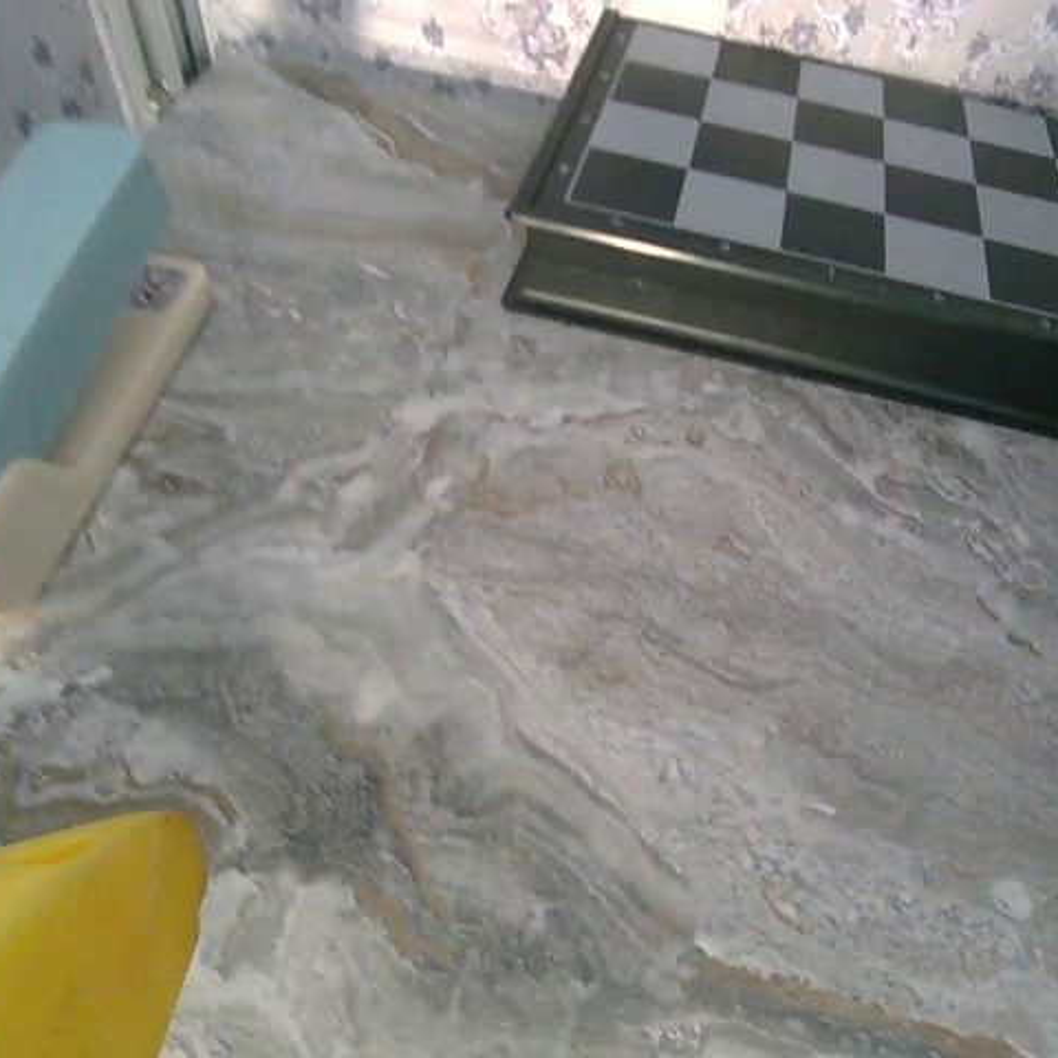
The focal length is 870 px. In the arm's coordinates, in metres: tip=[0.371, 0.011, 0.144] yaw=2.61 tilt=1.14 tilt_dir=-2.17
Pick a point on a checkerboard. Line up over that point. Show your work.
Checkerboard: at (849, 170)
Going straight down, the gripper lands at: (539, 1047)
Gap right in the image ≈ 0.104 m
Gap up in the image ≈ 0.309 m
Image right, in the arm's axes = (cos(yaw), sin(yaw)) = (cos(2.61), sin(2.61)) = (-0.862, 0.507)
Image up, in the arm's axes = (-sin(yaw), cos(yaw)) = (-0.507, -0.862)
Move = gap right * image right + gap up * image up = 0.104 * (-0.862, 0.507) + 0.309 * (-0.507, -0.862) = (-0.246, -0.214) m
Goal = tip + move = (0.371, 0.011) + (-0.246, -0.214) = (0.125, -0.203) m
Length of the move = sqrt((-0.246)^2 + (-0.214)^2) = 0.326 m
Lined up already (within 0.02 m)? 0.326 >= 0.02, so no
